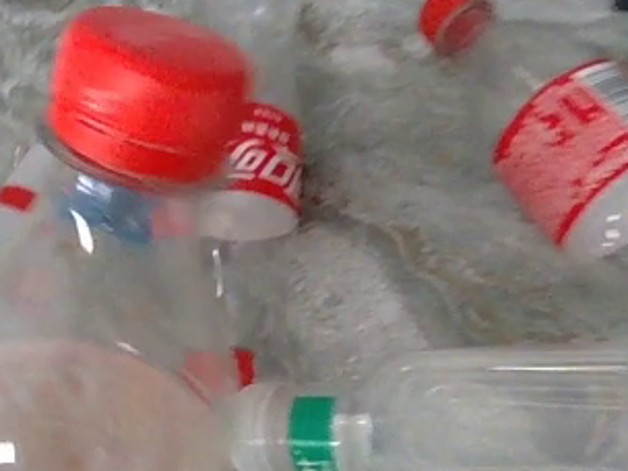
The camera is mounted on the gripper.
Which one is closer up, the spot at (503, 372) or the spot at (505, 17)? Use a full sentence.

Of the spot at (503, 372) and the spot at (505, 17), the camera is closer to the spot at (503, 372).

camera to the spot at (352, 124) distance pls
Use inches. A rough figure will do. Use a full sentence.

The spot at (352, 124) is at a depth of 16 inches.

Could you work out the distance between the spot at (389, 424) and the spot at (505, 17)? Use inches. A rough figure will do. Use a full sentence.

distance from the spot at (389, 424) to the spot at (505, 17) is roughly 8 inches

